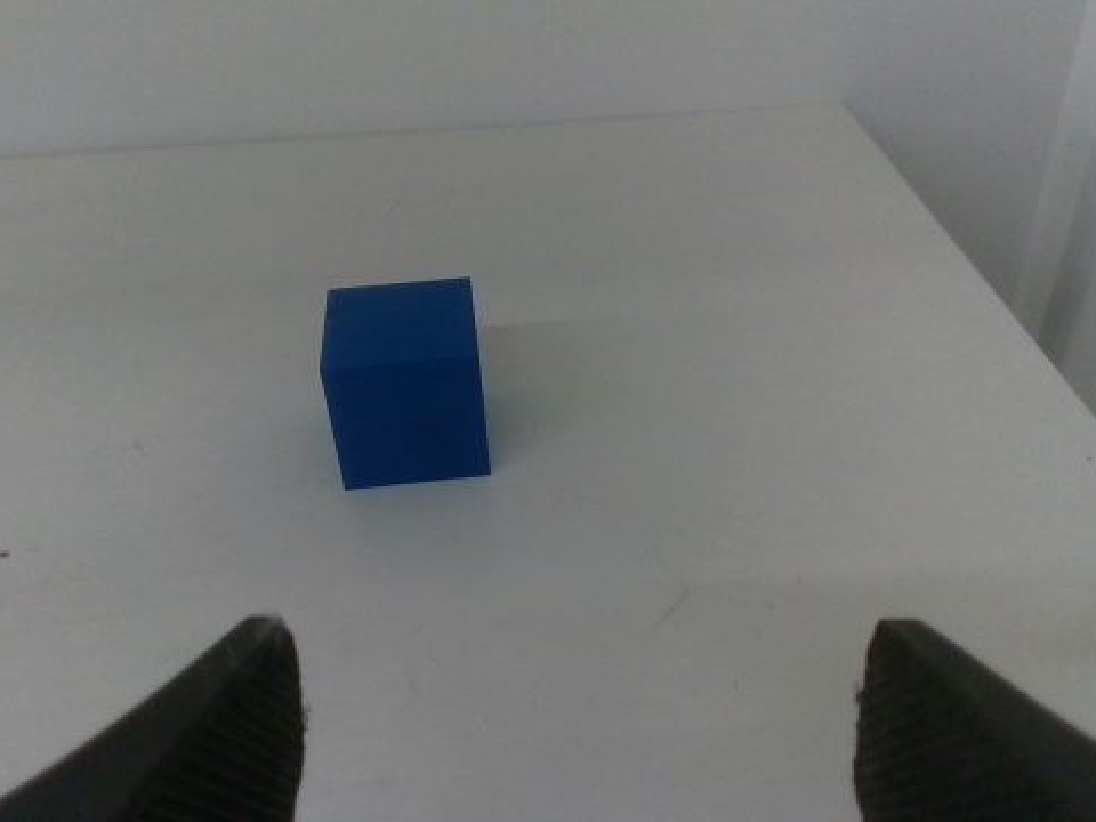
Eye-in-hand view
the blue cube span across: 0.050 metres
